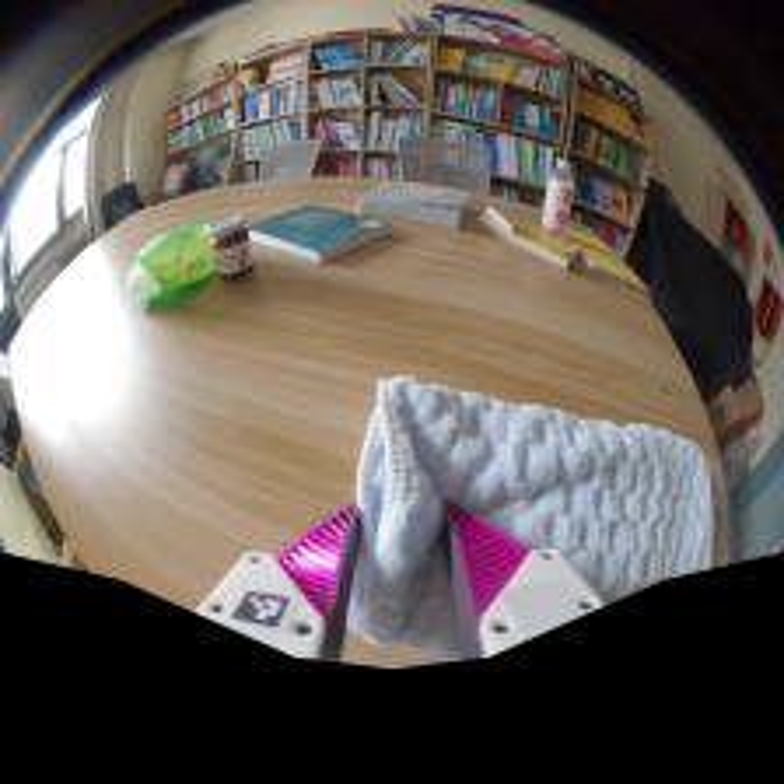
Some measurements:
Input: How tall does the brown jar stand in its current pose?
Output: ~93 mm.
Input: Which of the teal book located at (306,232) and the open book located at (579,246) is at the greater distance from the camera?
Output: The open book.
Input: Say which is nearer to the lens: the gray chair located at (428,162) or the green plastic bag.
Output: The green plastic bag.
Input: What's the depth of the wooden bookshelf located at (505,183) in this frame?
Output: ~1488 mm.
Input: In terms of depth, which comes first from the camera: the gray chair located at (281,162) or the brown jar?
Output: The brown jar.
